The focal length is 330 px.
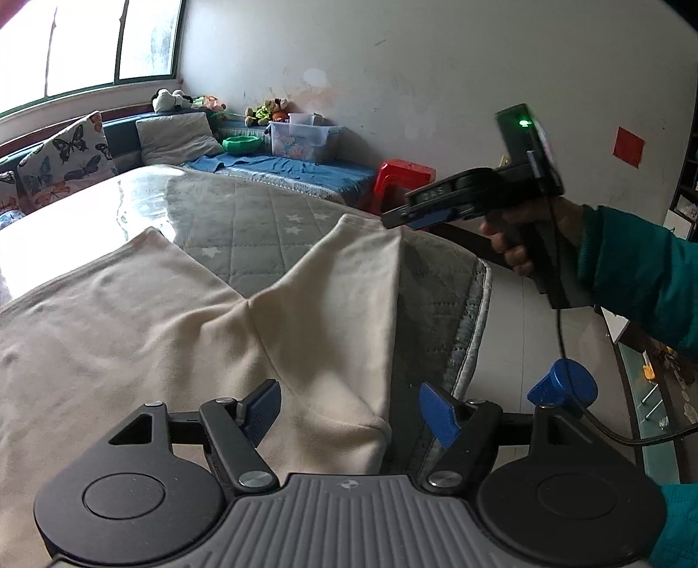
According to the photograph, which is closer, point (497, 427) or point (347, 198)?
point (497, 427)

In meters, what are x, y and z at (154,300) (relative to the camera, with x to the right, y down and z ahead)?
(-0.152, -0.004, 0.219)

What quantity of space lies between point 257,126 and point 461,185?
87.79 inches

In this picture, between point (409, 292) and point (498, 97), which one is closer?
point (409, 292)

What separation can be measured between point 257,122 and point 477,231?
1716 mm

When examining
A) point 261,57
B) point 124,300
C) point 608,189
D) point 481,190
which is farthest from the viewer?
point 261,57

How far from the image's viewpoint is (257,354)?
192 mm

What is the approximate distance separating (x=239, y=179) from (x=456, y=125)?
5.289ft

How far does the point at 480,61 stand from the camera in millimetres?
1331

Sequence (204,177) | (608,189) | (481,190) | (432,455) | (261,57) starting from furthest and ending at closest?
(261,57)
(608,189)
(204,177)
(481,190)
(432,455)

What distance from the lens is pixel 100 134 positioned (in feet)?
4.166

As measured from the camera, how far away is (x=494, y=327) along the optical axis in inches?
54.45

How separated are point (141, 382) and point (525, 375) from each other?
1.319 m

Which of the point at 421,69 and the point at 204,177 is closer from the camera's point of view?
the point at 204,177

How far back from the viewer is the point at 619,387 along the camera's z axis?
1.131 m

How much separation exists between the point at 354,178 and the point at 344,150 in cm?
49.4

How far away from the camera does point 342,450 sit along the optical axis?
0.146 metres

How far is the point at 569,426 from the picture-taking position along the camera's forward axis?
0.073 m

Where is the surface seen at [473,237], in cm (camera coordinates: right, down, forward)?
(78.6, -43.7, 190.4)

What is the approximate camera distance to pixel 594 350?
1337 millimetres

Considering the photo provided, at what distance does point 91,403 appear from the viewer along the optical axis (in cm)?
13.7

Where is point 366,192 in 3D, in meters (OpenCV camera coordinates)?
(0.091, -0.615, 1.678)

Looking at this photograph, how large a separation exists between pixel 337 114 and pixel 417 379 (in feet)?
7.012
